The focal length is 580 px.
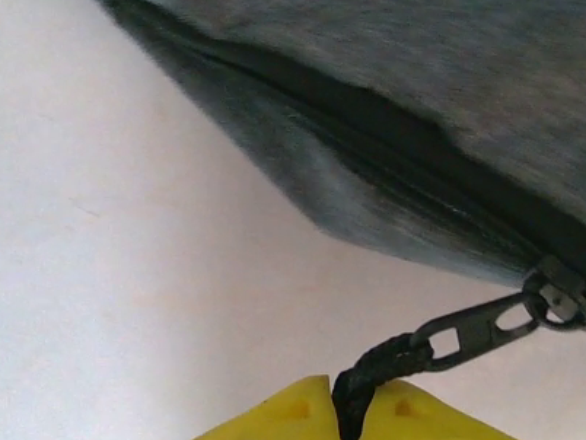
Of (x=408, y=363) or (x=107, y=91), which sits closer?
(x=408, y=363)

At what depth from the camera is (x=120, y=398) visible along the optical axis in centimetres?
18.2

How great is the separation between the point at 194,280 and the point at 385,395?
0.096 meters

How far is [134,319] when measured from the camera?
0.574 feet

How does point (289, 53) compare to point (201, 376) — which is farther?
point (201, 376)

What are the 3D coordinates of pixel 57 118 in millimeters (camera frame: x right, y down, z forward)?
(-64, -28, 162)

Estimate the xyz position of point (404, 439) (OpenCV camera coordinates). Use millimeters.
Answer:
(14, 28, 72)

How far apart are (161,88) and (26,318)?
0.080m

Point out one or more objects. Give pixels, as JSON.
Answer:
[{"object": "student bag", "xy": [532, 42]}]

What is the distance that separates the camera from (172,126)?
0.525 ft

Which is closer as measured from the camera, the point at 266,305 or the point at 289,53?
the point at 289,53

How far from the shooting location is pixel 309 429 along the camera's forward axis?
0.251 ft

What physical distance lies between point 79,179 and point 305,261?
0.067 meters

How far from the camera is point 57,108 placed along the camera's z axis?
0.161 meters

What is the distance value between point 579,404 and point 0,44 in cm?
19.8

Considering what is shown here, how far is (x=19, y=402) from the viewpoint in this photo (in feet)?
0.604

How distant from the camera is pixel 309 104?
127 mm

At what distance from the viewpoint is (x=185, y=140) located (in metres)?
0.161
